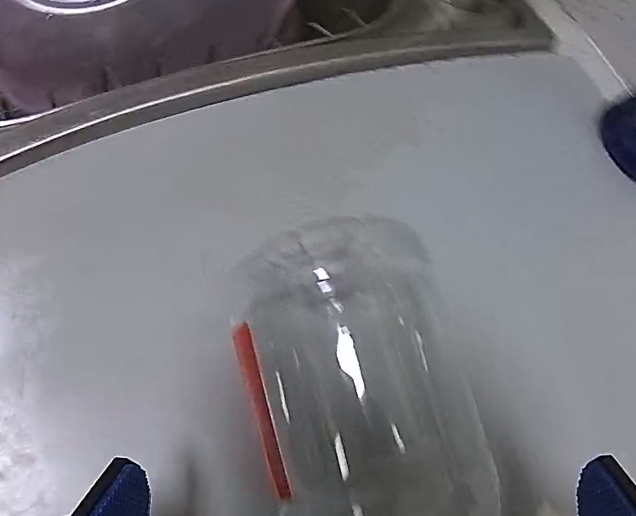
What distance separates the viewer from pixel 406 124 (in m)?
0.221

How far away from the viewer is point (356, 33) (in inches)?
9.49

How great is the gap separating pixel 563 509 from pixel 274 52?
0.224 metres

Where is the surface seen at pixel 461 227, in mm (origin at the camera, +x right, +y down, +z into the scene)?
(58, -13, 206)

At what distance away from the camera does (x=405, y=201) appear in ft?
0.667

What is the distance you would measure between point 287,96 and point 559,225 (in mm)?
136

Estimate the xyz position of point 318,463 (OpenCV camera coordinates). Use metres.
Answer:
(0.000, 0.046, 0.111)

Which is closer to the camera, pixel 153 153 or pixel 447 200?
pixel 153 153

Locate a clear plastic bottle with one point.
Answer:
(367,417)

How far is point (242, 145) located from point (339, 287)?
0.095m

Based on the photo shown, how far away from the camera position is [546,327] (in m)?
0.199

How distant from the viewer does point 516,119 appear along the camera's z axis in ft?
0.808

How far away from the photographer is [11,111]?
0.625 ft

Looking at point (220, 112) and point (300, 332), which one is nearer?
point (300, 332)

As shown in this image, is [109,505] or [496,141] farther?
[496,141]

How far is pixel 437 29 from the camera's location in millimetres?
259

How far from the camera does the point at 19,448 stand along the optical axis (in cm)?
13.0

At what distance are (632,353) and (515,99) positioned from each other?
14.4 cm
